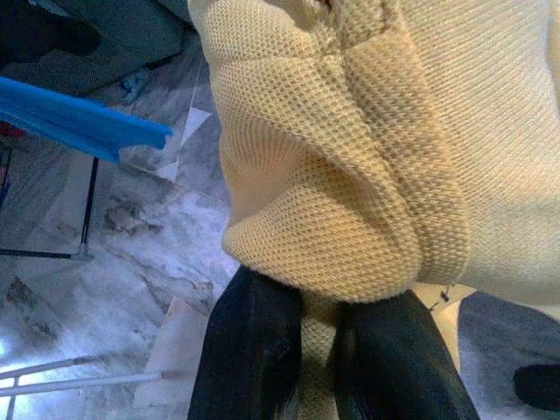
[request] Compute the norm of the vector from the point at (354,213) to the point at (471,13). Give it in inches. Digits only.
[reply] 1.7
[request] How far from the point at (327,177) is the point at (175,158)? Give it in inches. Digits only.
[reply] 44.2
[request] Camera distance of the point at (471,13)? Give it in inches. Digits only.
[reply] 2.6
[request] The point at (484,119) is how far from the camera? Give it in inches. Digits only.
[reply] 2.7
[request] Where along the depth axis is the point at (519,353), counting from the camera? Give it in inches. Digits only.
[reply] 25.2
[request] Can you tell me whether the point at (444,61) or the point at (175,158) is closer to the camera?
[reply] point at (444,61)
[request] how far away is the point at (327,177) from the camera in this shot
Give it in inches. Digits only.
[reply] 2.4
[request] Is the point at (354,213) less than 1.2 in out from the lens? Return a boolean.
[reply] false
